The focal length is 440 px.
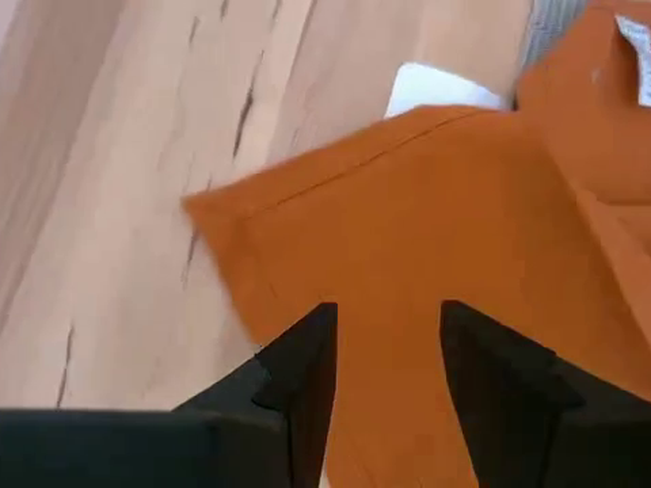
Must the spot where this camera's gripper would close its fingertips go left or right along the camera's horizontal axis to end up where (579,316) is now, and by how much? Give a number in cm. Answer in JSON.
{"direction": "right", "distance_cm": 7.8}

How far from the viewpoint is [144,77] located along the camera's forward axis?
5.89 inches

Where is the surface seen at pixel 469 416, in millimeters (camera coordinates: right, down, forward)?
(29, 35, 87)

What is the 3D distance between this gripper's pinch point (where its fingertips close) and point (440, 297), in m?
0.057

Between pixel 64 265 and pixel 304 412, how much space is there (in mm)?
110

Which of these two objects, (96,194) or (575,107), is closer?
(96,194)

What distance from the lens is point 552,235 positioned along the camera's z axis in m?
0.159

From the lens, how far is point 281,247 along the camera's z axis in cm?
15.3

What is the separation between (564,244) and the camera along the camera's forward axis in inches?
6.25

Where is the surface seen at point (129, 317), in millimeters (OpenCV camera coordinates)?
(-62, 24, 144)

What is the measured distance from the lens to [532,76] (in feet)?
0.559

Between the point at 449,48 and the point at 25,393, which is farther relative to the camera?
the point at 449,48

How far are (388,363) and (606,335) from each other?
0.271 ft

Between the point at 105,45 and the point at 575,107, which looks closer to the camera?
the point at 105,45

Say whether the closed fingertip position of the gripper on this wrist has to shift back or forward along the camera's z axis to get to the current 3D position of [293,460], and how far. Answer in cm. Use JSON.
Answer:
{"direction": "back", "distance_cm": 4.7}

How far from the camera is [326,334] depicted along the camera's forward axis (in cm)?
8.5

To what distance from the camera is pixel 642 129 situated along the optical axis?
174 millimetres

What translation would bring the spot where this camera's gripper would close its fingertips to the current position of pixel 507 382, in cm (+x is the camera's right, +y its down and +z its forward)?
(1.3, 0.3, -3.9)

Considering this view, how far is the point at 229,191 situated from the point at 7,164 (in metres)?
0.067

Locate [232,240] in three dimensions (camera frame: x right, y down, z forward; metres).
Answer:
(-0.031, -0.001, 0.151)

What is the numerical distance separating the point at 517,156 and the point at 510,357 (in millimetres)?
113

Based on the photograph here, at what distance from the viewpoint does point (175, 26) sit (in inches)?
5.99

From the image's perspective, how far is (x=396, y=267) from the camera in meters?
0.158

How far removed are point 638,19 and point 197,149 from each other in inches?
7.57
